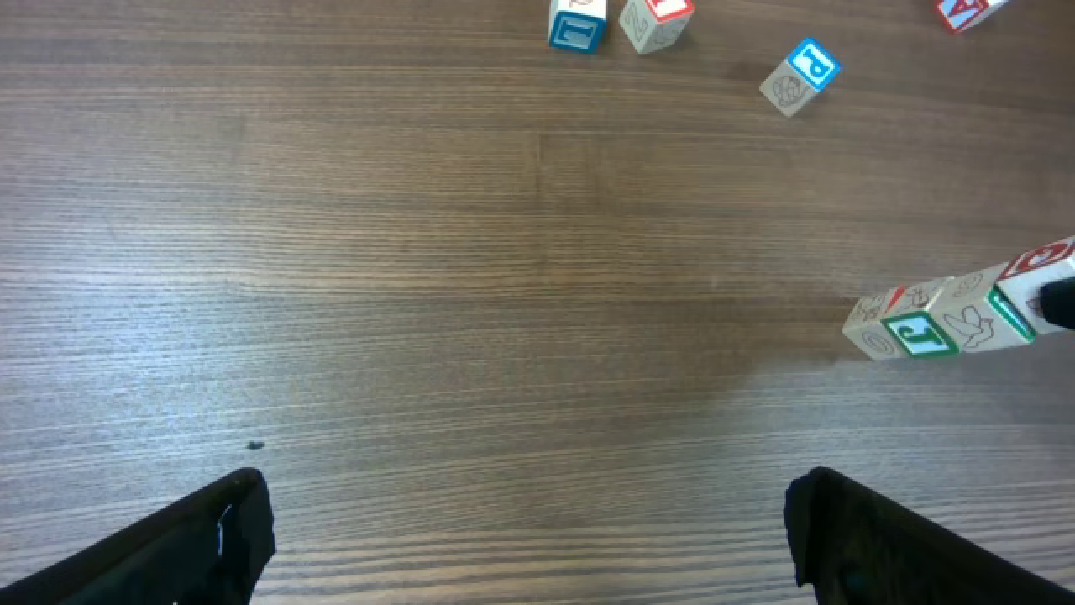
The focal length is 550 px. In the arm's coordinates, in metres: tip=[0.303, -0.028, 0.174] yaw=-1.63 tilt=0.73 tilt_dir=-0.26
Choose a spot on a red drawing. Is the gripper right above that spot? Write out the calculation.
Red drawing: at (1035, 259)
Spot straight below the gripper: (468, 465)
Error right in the image ≈ 0.245 m
Error up in the image ≈ 0.092 m
Image right, in the arm's axes = (cos(yaw), sin(yaw)) = (cos(-1.63), sin(-1.63)) = (-0.059, -0.998)
Image up, in the arm's axes = (-sin(yaw), cos(yaw)) = (0.998, -0.059)
Move = error right * image right + error up * image up = 0.245 * (-0.059, -0.998) + 0.092 * (0.998, -0.059) = (0.077, -0.250) m
New position = tip + move = (0.303, -0.028) + (0.077, -0.250) = (0.380, -0.278) m
Length of the move = sqrt(0.077^2 + (-0.250)^2) = 0.262 m
Lined up (within 0.02 m)? 0.262 >= 0.02, so no
